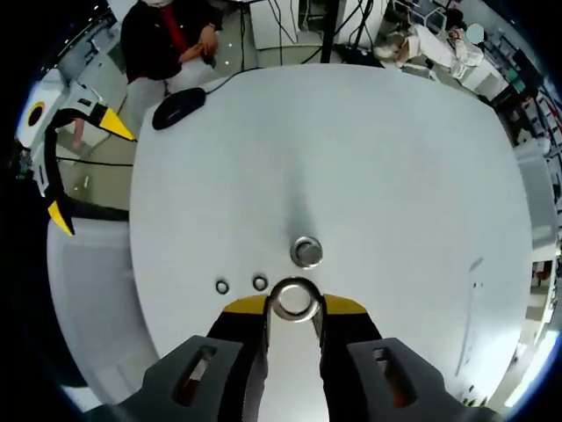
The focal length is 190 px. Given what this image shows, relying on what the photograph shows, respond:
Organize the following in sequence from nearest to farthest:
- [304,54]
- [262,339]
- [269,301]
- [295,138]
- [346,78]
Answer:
1. [262,339]
2. [269,301]
3. [295,138]
4. [346,78]
5. [304,54]

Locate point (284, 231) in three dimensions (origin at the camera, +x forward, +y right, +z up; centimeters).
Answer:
(22.0, -0.5, -2.0)

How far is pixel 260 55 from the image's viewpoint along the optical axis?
41.67 inches

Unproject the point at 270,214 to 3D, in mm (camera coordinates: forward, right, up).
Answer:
(224, -21, 0)

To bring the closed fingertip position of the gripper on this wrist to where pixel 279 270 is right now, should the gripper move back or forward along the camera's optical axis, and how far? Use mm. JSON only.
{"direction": "forward", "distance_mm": 87}

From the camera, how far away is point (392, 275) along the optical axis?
0.208m

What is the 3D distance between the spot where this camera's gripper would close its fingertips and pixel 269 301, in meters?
0.040

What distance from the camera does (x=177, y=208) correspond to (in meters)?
0.227

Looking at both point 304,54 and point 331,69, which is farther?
point 304,54

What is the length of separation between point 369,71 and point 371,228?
0.317 metres

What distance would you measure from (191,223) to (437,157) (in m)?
0.406

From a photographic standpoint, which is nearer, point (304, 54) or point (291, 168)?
point (291, 168)

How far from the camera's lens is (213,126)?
0.248 meters

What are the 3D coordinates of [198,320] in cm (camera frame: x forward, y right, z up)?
(20.1, -12.0, -14.1)

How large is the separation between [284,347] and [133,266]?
0.260 m

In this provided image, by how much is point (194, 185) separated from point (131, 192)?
14.0 cm

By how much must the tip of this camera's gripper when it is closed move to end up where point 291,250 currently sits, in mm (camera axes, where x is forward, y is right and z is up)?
(88, 1, 21)

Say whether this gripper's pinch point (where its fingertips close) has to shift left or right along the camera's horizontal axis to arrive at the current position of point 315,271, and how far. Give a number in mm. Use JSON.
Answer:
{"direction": "right", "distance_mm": 29}

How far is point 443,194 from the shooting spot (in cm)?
22.6

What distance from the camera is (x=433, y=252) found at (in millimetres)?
212

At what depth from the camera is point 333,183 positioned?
23.0cm

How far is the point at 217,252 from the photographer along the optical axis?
21.7cm

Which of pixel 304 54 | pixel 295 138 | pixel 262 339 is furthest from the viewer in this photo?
pixel 304 54

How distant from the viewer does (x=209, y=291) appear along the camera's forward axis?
0.683 ft

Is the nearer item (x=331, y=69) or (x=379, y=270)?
(x=379, y=270)

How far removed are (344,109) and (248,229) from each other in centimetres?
22.9

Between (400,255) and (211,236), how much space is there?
249 millimetres
